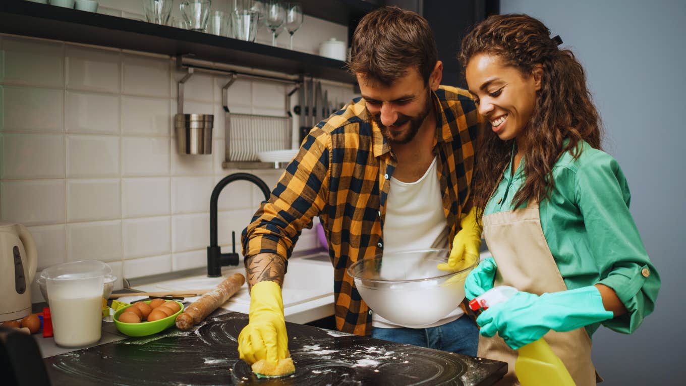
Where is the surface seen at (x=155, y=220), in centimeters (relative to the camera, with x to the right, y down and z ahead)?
(-64, 9, 186)

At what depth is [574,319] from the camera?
0.97m

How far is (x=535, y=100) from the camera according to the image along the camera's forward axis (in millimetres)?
1203

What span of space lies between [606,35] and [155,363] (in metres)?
2.31

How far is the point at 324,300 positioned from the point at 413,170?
1.57 ft

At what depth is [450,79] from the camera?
2.56 meters

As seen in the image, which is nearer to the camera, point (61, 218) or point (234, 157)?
point (61, 218)

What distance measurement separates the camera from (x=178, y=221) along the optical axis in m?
1.92

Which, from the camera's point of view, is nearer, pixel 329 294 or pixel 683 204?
pixel 329 294

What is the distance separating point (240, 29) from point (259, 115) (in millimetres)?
373

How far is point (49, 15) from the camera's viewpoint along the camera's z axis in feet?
4.36

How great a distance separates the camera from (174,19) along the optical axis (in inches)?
70.4

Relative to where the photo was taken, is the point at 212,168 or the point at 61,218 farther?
the point at 212,168

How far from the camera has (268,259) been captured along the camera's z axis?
1.31 metres

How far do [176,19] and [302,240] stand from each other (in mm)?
1042

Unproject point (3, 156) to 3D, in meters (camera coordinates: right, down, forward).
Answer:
(-0.94, -0.10, 1.50)

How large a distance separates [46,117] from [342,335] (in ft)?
3.54

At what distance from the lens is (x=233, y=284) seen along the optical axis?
162 centimetres

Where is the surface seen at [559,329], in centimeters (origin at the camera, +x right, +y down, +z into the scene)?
(39, 25, 98)

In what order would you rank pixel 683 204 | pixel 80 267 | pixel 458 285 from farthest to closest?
pixel 683 204, pixel 80 267, pixel 458 285

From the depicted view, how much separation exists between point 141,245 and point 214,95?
60cm

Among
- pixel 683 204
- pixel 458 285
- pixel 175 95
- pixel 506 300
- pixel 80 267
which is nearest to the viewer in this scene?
pixel 506 300

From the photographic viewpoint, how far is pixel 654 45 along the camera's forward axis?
2285mm
